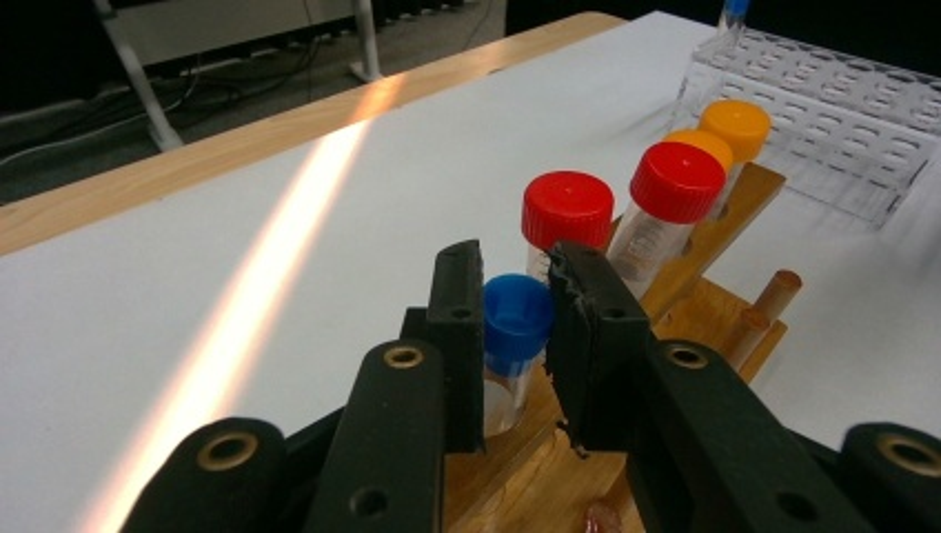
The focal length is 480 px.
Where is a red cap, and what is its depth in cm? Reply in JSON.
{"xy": [567, 198], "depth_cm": 9.6}
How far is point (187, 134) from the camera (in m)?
1.59
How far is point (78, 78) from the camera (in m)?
1.68
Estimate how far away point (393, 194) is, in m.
0.33
